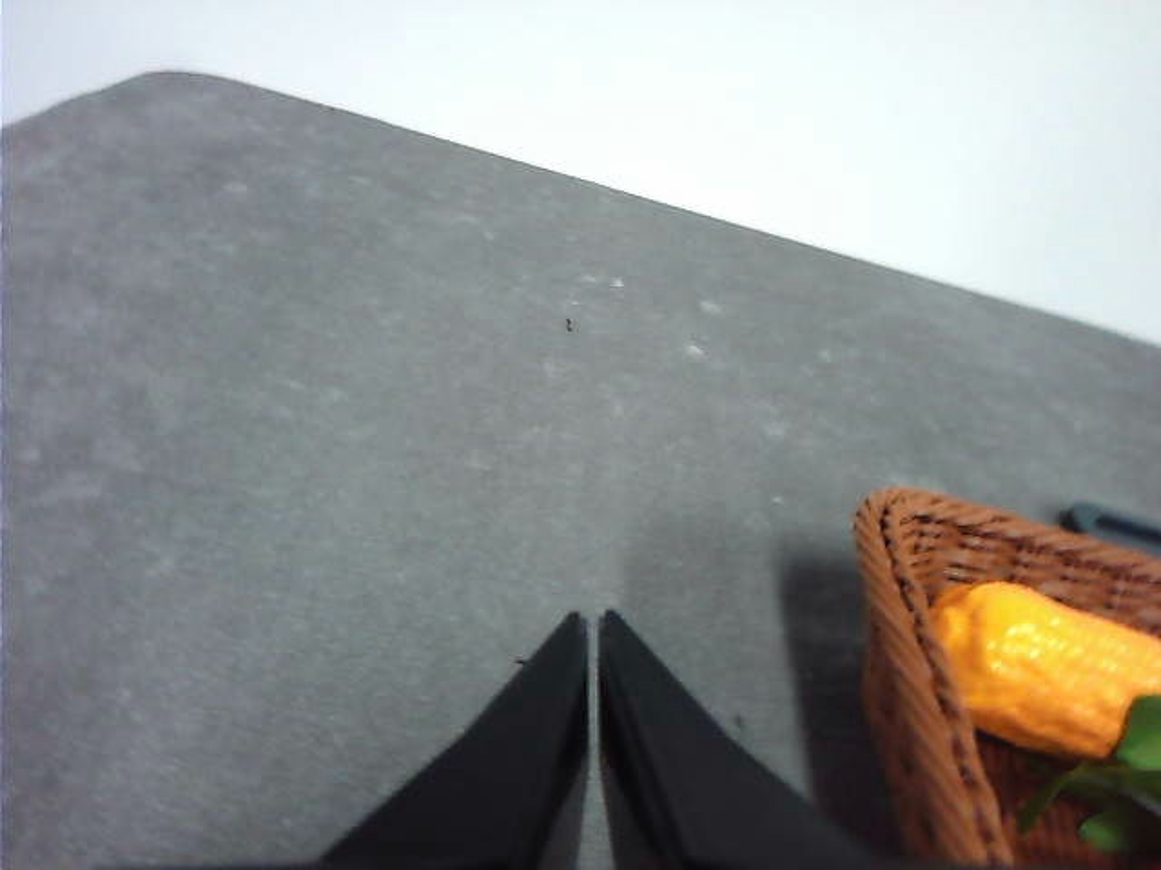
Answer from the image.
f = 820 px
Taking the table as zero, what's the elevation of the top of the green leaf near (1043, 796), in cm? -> It reaches 3.1 cm.
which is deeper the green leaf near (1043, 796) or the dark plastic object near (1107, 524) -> It's the dark plastic object.
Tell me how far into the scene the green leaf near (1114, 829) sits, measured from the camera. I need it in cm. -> 25.5 cm.
